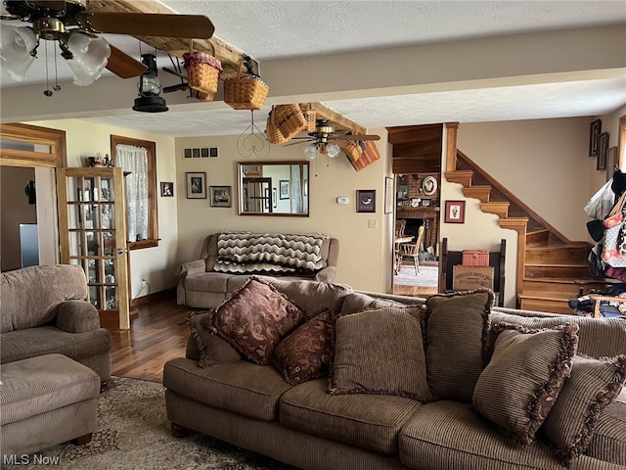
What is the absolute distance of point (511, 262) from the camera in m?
5.26

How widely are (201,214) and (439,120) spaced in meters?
3.62

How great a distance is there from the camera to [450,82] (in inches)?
101

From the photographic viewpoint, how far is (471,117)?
484 centimetres

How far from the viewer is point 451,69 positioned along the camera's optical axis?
2535 millimetres

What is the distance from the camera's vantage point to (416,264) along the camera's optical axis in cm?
890

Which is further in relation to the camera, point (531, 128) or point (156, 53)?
point (531, 128)

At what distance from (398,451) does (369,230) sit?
4049 mm

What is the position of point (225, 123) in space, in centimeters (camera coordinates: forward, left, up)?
(523, 104, 132)

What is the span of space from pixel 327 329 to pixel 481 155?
4.79 meters

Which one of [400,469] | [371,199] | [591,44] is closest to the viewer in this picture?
[400,469]

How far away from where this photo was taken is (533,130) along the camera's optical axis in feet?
19.6

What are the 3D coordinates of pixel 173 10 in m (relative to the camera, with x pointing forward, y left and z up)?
(2.09, 0.66, 1.07)

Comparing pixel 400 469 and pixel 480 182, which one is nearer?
pixel 400 469

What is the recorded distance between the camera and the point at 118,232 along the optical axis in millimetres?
4816

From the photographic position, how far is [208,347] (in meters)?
2.64

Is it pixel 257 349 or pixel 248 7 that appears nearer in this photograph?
pixel 248 7

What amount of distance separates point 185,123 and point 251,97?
9.89 feet

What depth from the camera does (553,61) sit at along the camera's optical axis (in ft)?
7.75

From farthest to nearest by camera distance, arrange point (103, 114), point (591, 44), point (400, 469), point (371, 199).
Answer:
point (371, 199) > point (103, 114) > point (591, 44) > point (400, 469)

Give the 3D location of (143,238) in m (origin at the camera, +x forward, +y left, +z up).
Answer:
(5.96, 2.31, -0.05)

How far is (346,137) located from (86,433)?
10.7ft

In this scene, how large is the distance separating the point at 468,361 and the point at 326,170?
13.6 ft
